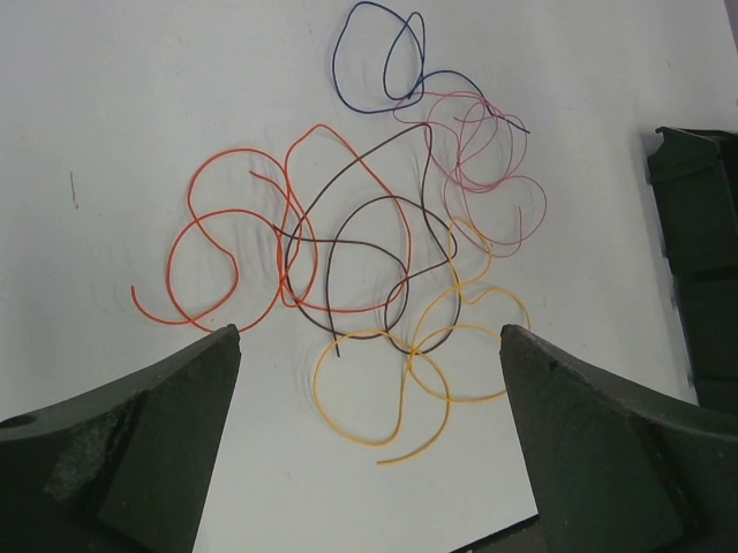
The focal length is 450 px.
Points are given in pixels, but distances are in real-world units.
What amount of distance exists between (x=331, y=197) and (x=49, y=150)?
0.635 feet

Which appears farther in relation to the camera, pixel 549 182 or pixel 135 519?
pixel 549 182

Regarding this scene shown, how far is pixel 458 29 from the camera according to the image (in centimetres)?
44.9

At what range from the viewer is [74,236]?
0.945ft

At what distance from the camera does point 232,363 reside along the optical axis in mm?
144

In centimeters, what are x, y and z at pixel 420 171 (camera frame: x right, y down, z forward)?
(4.2, -9.8, 40.4)

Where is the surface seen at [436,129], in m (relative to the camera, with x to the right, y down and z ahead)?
(0.059, -0.140, 0.419)

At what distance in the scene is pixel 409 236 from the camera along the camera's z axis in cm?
38.6

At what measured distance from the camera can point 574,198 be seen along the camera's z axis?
0.477 meters

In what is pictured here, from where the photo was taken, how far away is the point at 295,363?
13.13 inches

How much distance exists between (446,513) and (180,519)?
0.310m

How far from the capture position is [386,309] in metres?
0.370

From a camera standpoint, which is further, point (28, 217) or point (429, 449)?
point (429, 449)

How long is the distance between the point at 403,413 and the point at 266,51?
31.2 cm

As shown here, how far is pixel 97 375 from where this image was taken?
0.924 feet

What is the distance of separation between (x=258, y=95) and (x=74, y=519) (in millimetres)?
342

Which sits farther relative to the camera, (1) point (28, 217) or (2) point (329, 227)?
(2) point (329, 227)
